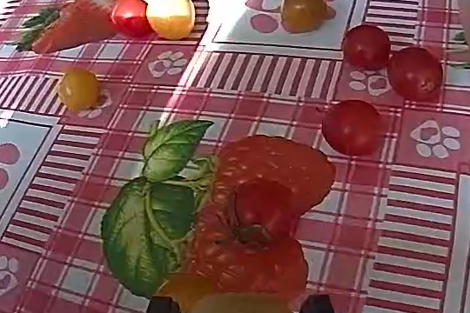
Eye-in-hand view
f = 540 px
width across the dark red tomato seen at (353, 129): 2 centimetres
